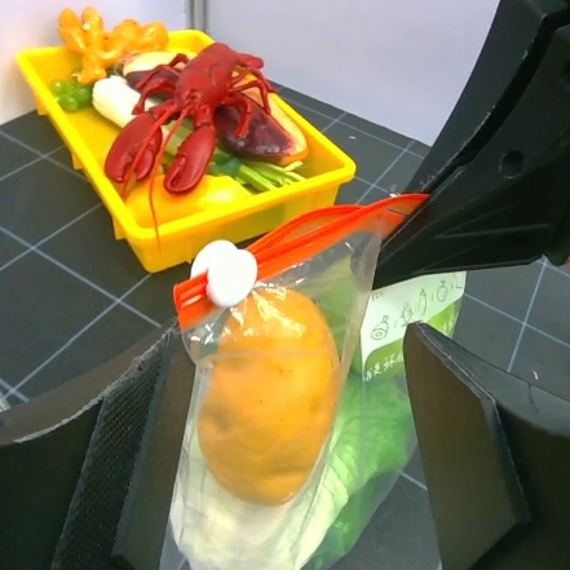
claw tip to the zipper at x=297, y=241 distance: 34 millimeters
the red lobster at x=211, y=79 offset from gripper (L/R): 98 millimeters left
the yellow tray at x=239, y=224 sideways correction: 63 millimeters left
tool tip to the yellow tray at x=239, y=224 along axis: 266 millimeters
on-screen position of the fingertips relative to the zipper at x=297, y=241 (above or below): below
